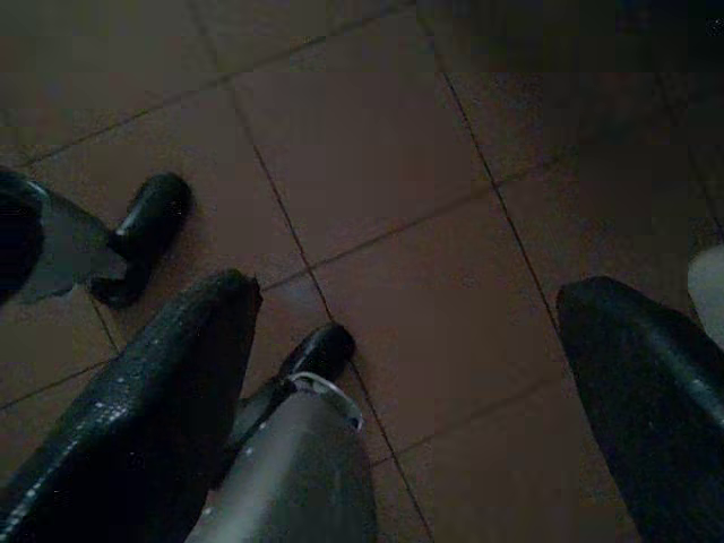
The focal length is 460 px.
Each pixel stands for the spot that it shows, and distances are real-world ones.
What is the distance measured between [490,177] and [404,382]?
310 millimetres

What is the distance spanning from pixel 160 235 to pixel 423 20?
0.46 metres

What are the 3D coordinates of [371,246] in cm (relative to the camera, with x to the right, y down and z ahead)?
(1.3, -2.4, 63.8)

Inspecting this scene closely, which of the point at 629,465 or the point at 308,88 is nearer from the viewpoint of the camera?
the point at 629,465

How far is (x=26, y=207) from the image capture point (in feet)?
1.13

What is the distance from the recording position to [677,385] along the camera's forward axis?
0.204 ft

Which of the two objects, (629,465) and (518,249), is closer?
(629,465)

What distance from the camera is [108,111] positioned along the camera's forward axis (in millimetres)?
625

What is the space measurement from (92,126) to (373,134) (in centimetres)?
38.3

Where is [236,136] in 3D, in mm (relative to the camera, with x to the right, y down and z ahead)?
(-172, -174, 631)

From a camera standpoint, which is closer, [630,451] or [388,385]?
[630,451]

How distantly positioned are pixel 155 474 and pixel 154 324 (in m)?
0.02

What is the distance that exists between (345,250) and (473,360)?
9.22 inches

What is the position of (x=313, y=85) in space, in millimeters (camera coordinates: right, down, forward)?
(-66, -244, 631)

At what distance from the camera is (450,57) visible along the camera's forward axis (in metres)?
0.64

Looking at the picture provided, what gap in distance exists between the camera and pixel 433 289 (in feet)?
2.10

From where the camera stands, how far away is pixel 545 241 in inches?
25.19

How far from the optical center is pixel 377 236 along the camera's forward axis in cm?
63.8

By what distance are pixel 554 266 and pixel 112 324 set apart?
24.25 inches

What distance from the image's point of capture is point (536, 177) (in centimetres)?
64.1

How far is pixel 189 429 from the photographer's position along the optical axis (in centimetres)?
6.8
